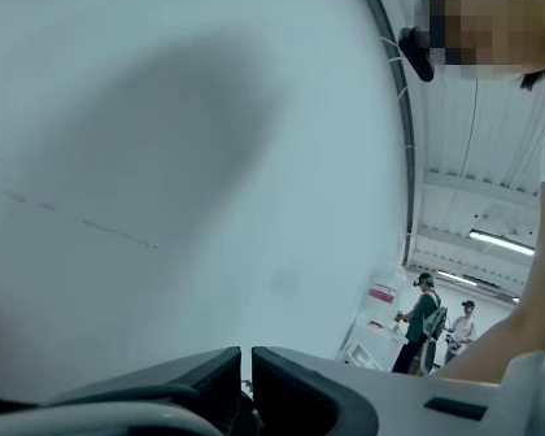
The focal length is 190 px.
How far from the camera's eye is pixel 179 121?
254 millimetres

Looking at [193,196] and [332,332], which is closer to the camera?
[193,196]

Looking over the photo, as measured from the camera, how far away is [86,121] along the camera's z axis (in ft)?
0.53

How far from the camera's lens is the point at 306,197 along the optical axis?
1.730 feet

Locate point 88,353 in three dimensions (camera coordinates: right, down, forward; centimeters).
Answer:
(-25.1, 17.9, 15.7)

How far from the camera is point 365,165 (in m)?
0.89

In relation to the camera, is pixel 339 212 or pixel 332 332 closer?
pixel 339 212

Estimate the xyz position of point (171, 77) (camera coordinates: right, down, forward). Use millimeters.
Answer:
(-133, -207, 234)

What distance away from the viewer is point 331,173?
62.7 centimetres

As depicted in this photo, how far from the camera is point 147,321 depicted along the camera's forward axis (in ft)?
0.76

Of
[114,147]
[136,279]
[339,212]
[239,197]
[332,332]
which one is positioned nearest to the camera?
[114,147]

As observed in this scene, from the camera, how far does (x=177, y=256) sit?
26.9cm

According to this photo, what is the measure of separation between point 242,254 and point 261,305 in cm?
15.8

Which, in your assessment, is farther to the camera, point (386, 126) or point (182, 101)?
point (386, 126)

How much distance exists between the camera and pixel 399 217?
7.291 ft

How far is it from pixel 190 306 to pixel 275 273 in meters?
0.23

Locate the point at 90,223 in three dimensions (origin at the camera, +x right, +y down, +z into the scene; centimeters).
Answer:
(-21.3, -0.2, 17.4)

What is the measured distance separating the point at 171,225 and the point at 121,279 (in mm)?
105

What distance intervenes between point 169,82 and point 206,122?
0.267ft

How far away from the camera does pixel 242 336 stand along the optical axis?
1.313 ft

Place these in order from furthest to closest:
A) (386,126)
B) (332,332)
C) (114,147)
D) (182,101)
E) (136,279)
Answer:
(386,126), (332,332), (182,101), (136,279), (114,147)

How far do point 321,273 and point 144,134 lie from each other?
63.9 cm

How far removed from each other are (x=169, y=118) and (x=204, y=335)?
14.82 inches
